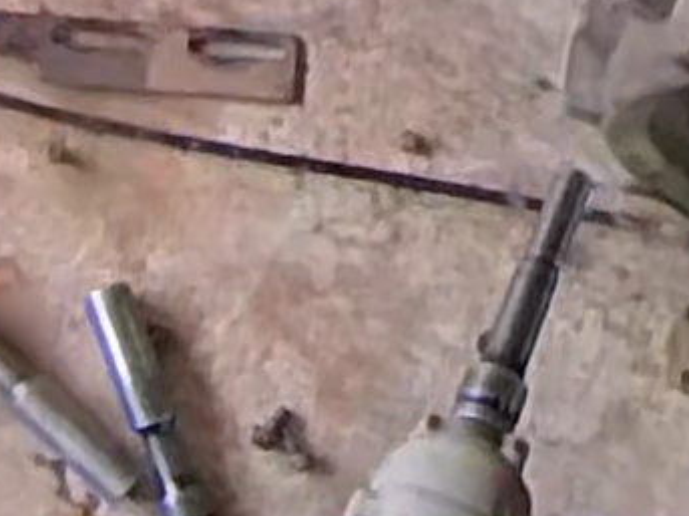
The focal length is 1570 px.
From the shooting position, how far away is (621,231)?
0.792 metres

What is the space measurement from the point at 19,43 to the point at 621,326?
1.082 feet

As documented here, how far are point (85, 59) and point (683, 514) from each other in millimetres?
372

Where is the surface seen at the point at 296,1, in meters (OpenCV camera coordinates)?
(-0.024, -0.129, 0.785)

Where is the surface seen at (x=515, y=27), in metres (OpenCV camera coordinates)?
(0.085, -0.115, 0.786)

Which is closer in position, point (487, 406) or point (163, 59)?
point (487, 406)

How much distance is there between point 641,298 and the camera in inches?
31.13

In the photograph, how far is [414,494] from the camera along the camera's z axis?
504 mm

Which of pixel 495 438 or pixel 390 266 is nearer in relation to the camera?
pixel 495 438

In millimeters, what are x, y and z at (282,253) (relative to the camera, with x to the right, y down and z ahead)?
(-31, -2, 776)

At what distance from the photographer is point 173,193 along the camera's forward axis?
2.535 feet

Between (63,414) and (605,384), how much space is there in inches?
10.56

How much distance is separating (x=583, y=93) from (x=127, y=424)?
27.0cm

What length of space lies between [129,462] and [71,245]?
11.1 cm

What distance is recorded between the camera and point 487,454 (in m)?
0.523

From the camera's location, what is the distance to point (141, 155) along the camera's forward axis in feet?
2.527

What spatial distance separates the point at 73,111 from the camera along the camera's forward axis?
2.505ft

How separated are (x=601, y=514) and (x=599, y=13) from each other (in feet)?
0.906

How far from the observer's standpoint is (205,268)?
0.771 metres

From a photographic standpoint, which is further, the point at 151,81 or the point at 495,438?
the point at 151,81

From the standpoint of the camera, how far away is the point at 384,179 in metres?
0.785
